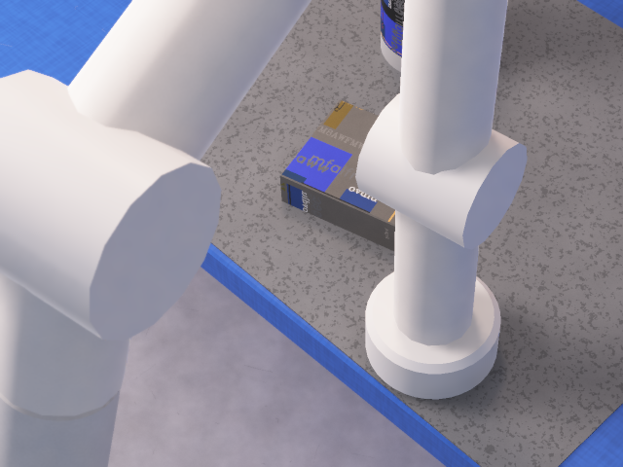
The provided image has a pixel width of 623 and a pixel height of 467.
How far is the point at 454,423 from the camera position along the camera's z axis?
0.84 m

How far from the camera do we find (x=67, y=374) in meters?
0.46

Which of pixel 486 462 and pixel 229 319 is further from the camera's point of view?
pixel 229 319

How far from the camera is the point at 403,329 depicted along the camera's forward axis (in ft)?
2.72

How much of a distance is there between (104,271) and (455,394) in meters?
0.46

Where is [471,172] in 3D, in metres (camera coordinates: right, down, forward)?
(0.077, -0.029, 0.704)

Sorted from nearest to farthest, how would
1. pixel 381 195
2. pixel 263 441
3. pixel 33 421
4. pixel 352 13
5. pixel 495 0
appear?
1. pixel 33 421
2. pixel 495 0
3. pixel 381 195
4. pixel 352 13
5. pixel 263 441

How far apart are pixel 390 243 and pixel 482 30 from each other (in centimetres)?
28.4

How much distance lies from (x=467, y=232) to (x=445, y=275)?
2.45 inches

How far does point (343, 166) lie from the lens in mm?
921

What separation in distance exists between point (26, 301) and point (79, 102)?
62 mm

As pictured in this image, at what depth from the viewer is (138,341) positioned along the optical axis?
162.6cm

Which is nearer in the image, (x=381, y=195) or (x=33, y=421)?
(x=33, y=421)

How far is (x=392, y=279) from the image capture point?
0.86 meters

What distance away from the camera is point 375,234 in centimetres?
91.0

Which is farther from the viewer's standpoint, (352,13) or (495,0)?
(352,13)

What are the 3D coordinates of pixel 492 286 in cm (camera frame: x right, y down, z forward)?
(11.0, 3.2, 89.4)

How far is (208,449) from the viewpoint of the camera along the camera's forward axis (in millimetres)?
1539

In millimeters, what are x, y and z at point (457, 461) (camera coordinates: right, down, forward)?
(83, 130, 836)

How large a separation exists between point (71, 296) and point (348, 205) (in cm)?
49.7

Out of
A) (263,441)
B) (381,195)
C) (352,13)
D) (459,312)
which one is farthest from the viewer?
(263,441)

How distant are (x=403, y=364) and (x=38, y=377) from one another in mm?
391

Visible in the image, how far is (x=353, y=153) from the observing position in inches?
36.52
